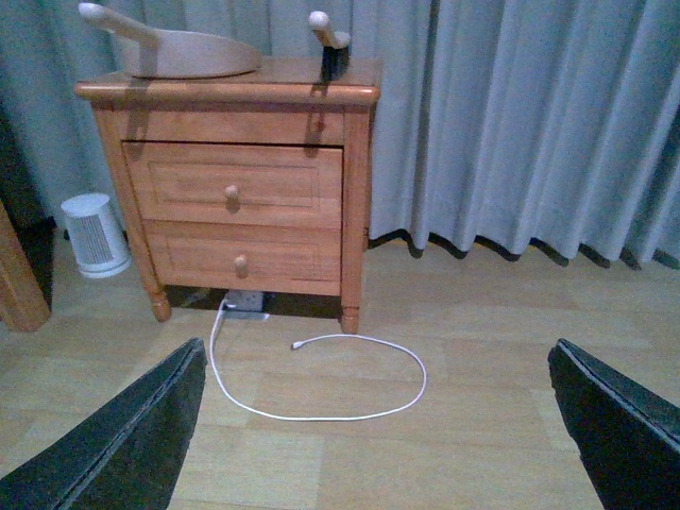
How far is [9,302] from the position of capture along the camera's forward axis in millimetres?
867

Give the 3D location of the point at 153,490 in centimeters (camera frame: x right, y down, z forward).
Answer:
(-3.6, 4.4, 8.0)

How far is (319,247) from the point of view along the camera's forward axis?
0.78 m

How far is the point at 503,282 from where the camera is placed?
1087 millimetres

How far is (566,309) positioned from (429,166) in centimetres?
47.1

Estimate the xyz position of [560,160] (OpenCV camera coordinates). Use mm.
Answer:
(500, -225, 955)

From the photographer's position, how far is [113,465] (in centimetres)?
6.7

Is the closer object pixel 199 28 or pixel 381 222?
pixel 199 28

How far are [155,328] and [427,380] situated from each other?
588mm

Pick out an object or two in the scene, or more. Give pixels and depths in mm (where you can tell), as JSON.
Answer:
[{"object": "dustpan", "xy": [185, 52]}, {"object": "white cable", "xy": [318, 419]}, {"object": "power strip", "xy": [245, 303], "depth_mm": 955}]

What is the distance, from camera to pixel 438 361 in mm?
852

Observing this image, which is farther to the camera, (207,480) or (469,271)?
(469,271)

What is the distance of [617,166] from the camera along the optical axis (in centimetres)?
94.4

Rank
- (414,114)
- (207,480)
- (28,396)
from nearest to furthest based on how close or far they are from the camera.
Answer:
1. (207,480)
2. (28,396)
3. (414,114)

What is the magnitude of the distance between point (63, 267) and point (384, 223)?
864 mm

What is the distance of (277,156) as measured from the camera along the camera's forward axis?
696 mm

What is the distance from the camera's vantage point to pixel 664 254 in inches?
43.47

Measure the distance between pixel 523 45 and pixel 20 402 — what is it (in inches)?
46.74
